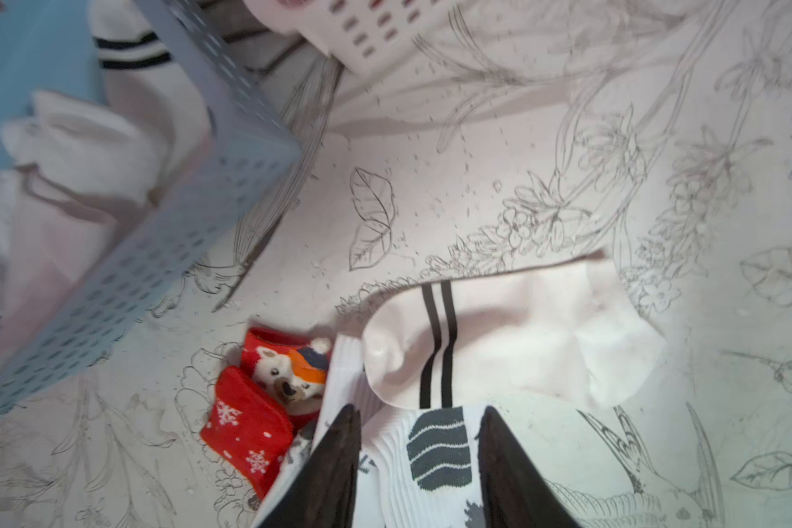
Would a small leftward step of the gripper, as seen by the wrist camera, shrink its side-to-side gap to the red snowflake sock located at x=246, y=431? -> Yes.
Which word, left or right, makes 'the red snowflake sock located at x=246, y=431 is not to the ___ of the gripper' false from the camera's view? -> Left.
In a horizontally flipped print of this photo, which half, right or left, should you tell a friend to check for the two-striped white sock located at x=518, y=341? -> Left.
